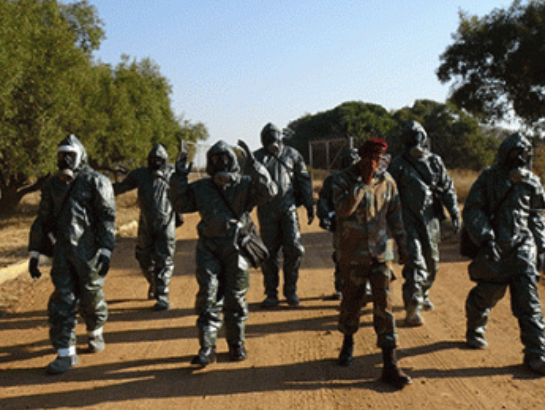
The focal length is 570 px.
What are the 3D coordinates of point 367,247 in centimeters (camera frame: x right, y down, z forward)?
(80, 36, 481)

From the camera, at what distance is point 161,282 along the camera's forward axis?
7.57 meters

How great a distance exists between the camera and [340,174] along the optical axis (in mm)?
5121

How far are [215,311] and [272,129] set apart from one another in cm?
322

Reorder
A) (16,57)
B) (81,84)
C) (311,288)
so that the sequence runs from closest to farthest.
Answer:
(311,288) < (16,57) < (81,84)

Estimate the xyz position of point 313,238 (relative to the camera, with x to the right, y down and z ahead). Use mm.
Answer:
(1030, 831, 14281)

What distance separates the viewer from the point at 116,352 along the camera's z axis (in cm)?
578

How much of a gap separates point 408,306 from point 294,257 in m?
1.74

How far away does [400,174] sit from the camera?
6758 millimetres

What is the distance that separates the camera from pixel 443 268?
1018cm

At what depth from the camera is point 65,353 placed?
5298 mm

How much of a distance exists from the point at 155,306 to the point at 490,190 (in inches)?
175

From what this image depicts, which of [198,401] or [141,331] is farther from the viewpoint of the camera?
[141,331]

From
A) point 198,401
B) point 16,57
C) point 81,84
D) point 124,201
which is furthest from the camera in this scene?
point 124,201

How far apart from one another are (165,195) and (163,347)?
2.46 m

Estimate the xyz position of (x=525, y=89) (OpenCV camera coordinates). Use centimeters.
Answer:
(613, -280, 1377)

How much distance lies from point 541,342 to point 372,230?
1.83 meters

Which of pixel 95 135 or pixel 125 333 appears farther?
pixel 95 135

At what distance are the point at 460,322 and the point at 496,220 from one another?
1.73m

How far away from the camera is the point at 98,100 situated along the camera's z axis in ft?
76.3

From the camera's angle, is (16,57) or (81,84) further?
(81,84)

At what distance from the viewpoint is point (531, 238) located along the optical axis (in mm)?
5349

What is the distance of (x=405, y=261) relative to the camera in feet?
19.4
